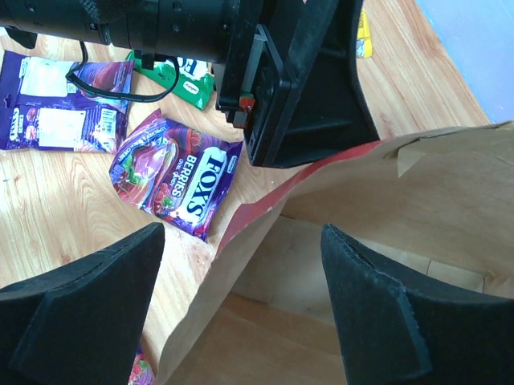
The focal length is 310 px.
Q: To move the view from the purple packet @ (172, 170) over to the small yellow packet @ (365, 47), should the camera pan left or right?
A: right
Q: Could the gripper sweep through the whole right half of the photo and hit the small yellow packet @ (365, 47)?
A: yes
